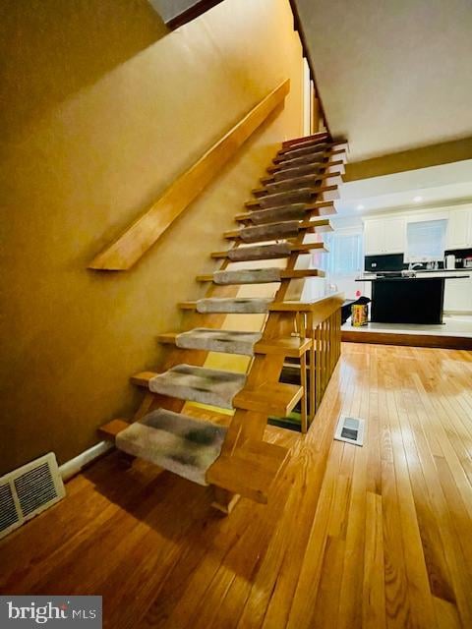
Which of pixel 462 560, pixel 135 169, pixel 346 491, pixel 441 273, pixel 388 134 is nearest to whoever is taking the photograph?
pixel 462 560

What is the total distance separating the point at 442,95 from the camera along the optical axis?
2.22 m

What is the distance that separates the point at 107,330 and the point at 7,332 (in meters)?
0.42

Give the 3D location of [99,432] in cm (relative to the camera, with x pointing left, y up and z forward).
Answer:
(71, -62, 131)

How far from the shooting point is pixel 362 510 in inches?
40.5

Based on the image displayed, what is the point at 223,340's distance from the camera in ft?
4.63

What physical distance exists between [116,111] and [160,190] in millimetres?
432

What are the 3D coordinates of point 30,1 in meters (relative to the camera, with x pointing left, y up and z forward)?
(0.84, 1.29, 1.04)

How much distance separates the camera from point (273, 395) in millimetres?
1067

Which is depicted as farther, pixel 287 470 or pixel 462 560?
pixel 287 470

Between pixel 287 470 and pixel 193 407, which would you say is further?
pixel 193 407

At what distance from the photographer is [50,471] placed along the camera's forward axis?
43.4 inches

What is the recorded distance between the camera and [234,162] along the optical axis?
2510mm

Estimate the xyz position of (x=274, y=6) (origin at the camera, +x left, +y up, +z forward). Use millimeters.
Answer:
(-529, 4202, 3438)

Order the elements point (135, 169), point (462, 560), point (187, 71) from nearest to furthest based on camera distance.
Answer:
point (462, 560), point (135, 169), point (187, 71)

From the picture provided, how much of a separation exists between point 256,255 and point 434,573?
5.71 feet

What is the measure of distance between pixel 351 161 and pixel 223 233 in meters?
2.53

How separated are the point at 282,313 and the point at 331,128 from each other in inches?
102

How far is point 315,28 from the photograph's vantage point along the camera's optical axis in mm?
1701

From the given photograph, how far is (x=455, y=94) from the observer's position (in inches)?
87.2

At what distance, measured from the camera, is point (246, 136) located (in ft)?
8.11

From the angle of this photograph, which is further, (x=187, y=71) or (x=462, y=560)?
(x=187, y=71)

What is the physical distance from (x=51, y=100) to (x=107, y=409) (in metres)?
1.47
